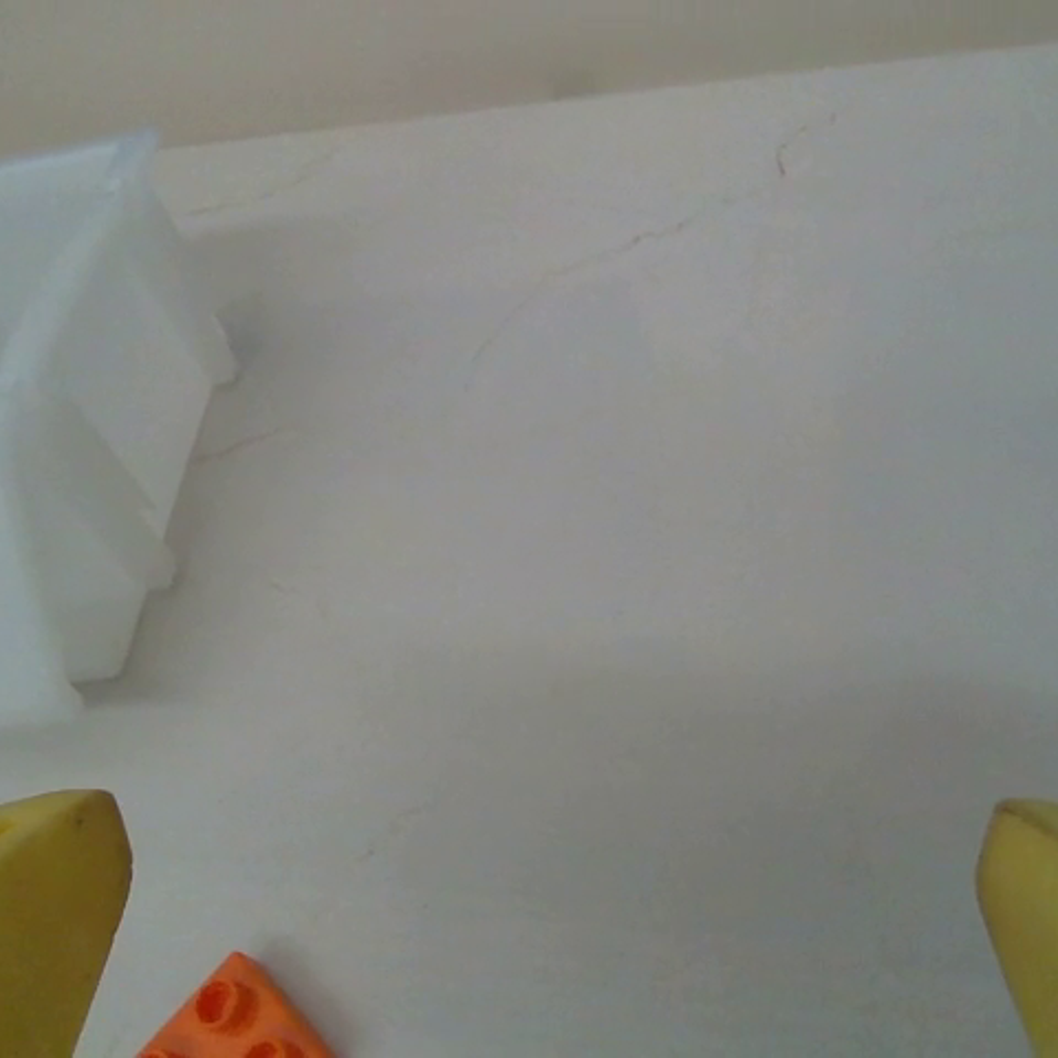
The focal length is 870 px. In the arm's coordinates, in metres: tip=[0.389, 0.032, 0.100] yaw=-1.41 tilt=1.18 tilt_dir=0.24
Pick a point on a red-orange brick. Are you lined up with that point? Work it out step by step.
Red-orange brick: pixel (234, 1015)
Spot straight below the gripper: (637, 1014)
Offset right in the picture ~ -0.076 m
Offset up in the picture ~ -0.001 m
Picture right, in the arm's axes = (cos(yaw), sin(yaw)) = (cos(-1.41), sin(-1.41)) = (0.160, -0.987)
Picture up, in the arm's axes = (-sin(yaw), cos(yaw)) = (0.987, 0.160)
Move = offset right * picture right + offset up * picture up = -0.076 * (0.160, -0.987) + (-0.001) * (0.987, 0.160) = (-0.013, 0.075) m
New position = tip + move = (0.389, 0.032) + (-0.013, 0.075) = (0.376, 0.107) m
Length of the move = sqrt((-0.013)**2 + 0.075**2) = 0.076 m
Lined up (within 0.02 m)? 0.076 >= 0.02, so no
